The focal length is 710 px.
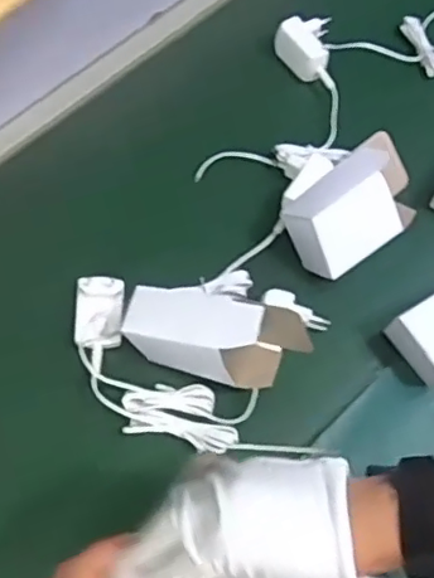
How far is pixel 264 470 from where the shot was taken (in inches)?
15.31

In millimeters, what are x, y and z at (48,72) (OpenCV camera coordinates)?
(-190, -245, 805)

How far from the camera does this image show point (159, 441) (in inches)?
23.27

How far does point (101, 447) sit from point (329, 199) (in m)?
0.287

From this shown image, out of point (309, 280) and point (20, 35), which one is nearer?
point (309, 280)

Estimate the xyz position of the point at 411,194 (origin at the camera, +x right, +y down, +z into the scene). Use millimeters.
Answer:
(193, -94, 701)

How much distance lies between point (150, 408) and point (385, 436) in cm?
20.4

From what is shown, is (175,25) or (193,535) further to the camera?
(175,25)

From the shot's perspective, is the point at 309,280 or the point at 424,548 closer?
the point at 424,548

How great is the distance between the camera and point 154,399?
1.993ft

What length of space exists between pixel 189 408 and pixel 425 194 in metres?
0.312

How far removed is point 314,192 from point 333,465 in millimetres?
319

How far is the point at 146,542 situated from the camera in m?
0.400

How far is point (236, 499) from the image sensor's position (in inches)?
14.43

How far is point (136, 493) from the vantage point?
58.7cm

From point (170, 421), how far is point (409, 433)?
0.207 meters

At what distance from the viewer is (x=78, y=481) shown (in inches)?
23.21

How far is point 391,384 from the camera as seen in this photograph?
63.0cm

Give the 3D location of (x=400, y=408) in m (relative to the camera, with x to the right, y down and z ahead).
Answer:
(0.161, 0.105, 0.623)

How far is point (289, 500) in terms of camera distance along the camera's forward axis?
14.56 inches

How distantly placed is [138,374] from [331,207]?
221 millimetres

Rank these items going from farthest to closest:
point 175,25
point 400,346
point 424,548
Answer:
1. point 175,25
2. point 400,346
3. point 424,548

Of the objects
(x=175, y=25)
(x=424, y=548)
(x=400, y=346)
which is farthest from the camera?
(x=175, y=25)
